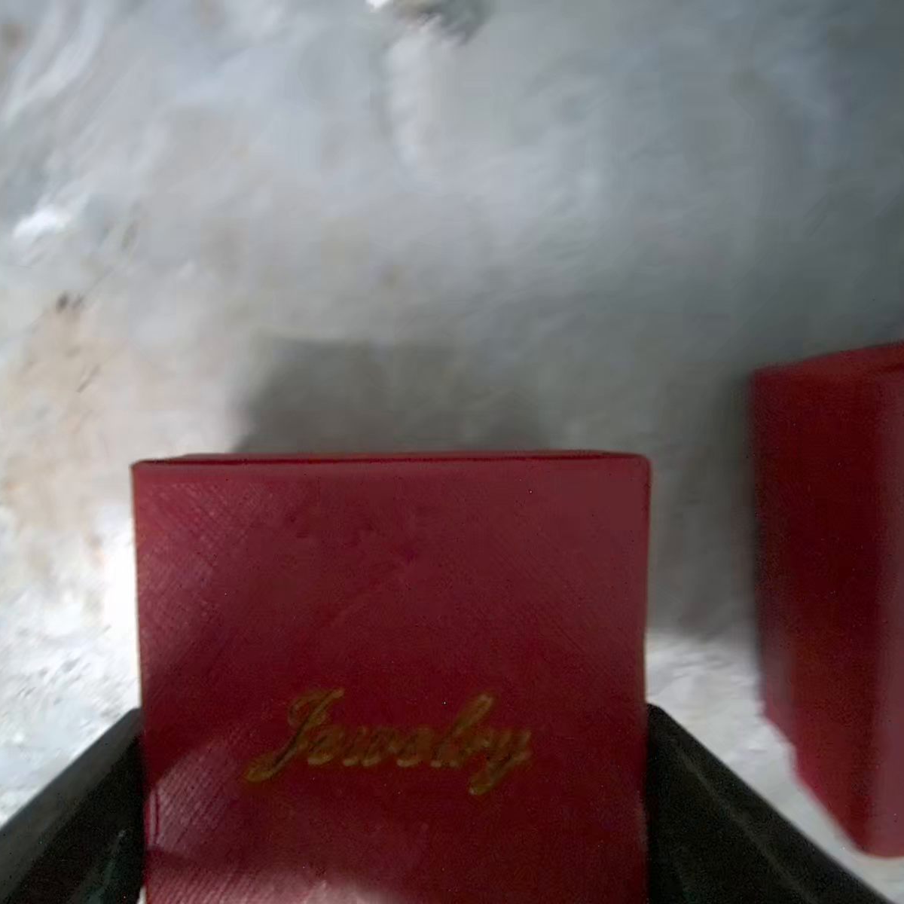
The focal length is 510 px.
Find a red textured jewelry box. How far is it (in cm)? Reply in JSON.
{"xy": [392, 616], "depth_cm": 7.5}
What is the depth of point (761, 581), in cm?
11.8
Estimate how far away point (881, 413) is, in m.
0.07
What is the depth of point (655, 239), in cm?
10.4
